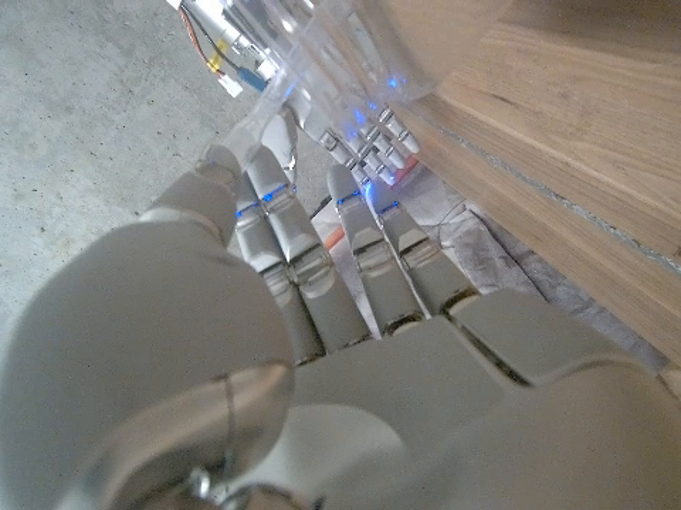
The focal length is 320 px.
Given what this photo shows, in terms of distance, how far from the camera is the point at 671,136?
173mm

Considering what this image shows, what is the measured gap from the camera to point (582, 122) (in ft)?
0.730

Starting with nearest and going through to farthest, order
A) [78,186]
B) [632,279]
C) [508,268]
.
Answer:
[632,279] < [508,268] < [78,186]

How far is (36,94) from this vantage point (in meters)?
0.624

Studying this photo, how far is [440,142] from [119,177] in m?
0.721

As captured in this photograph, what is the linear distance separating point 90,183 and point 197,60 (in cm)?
35.8

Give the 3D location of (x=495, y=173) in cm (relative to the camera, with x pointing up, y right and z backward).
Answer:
(10.4, 21.7, -43.9)

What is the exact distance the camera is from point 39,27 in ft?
1.893

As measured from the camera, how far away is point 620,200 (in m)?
0.251

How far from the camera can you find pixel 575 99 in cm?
21.2

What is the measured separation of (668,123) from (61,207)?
1002 mm

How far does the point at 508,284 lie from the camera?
0.585 meters

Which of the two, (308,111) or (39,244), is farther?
(39,244)

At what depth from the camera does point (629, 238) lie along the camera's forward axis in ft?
0.929

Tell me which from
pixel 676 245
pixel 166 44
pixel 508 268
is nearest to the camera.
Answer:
pixel 676 245

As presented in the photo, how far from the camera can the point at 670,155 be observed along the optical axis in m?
0.183

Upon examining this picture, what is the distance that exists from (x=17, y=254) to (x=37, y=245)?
0.045m

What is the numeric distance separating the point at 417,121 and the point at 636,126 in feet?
1.305

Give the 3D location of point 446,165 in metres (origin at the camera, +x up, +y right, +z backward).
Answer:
(0.164, 0.210, -0.628)

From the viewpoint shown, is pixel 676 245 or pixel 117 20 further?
pixel 117 20

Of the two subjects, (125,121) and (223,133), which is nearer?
(125,121)

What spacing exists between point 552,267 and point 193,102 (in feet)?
2.636

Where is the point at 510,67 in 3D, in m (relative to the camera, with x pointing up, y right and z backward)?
(0.133, 0.131, -0.244)
